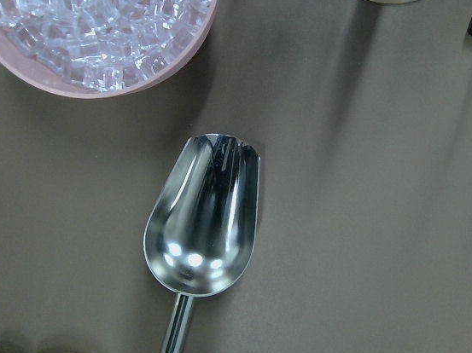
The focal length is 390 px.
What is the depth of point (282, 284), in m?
0.39
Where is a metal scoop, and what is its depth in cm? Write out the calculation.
Location: (199, 234)
Opposite edges: (143, 245), (248, 260)
Apparent span = sqrt((248 - 143)^2 + (260 - 245)^2) = 106 px
Actual span: about 9.5 cm
Depth = focal length * actual span / apparent span = 390 * 9.5 / 106 = 35.0 cm
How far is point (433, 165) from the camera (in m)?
0.38
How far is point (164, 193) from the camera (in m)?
0.36
